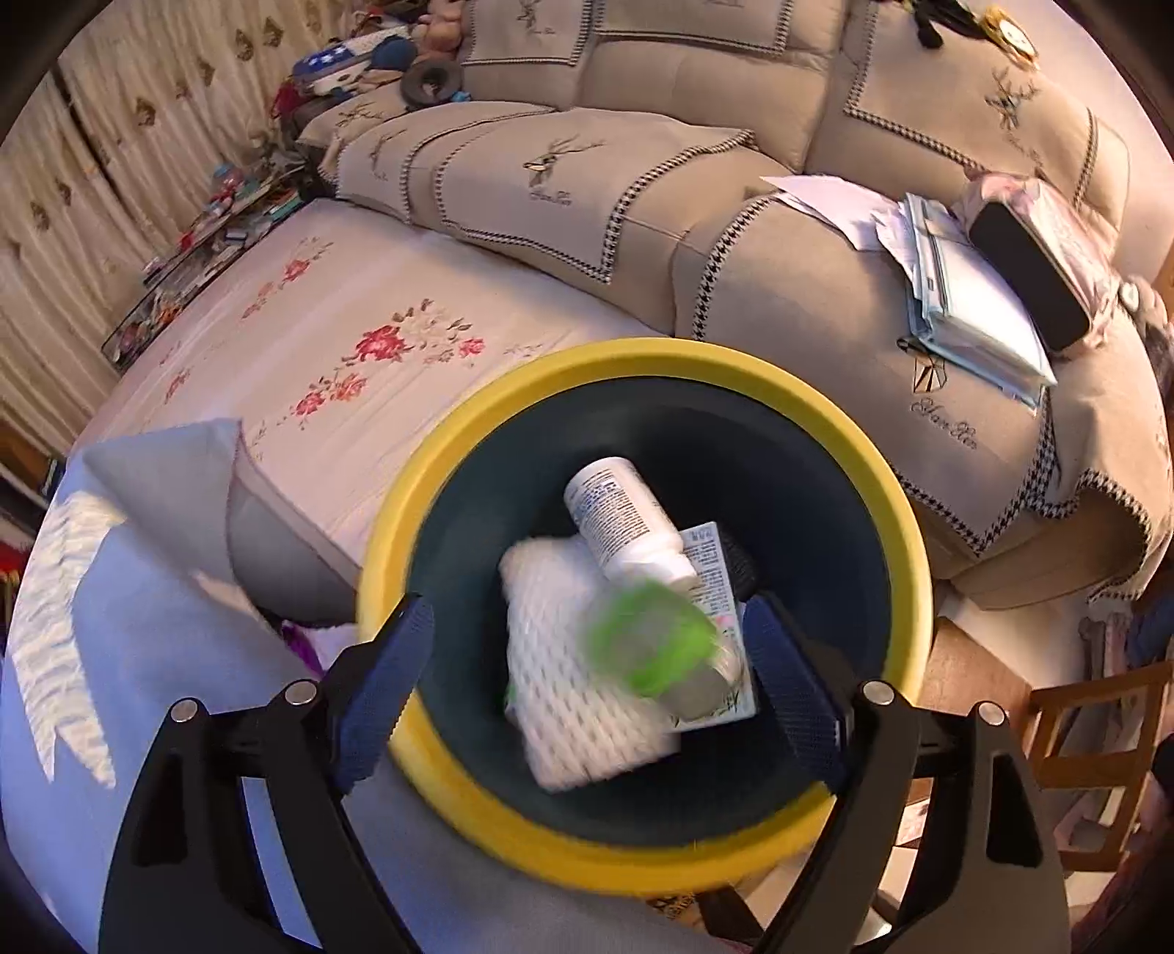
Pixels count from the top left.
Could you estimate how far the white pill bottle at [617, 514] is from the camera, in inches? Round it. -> Approx. 9in.
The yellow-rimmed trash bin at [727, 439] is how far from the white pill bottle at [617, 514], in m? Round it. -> Approx. 0.07m.
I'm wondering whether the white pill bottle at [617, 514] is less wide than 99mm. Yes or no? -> Yes.
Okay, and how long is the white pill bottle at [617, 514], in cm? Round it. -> Approx. 7cm.
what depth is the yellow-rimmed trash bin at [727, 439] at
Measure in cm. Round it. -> Approx. 22cm.
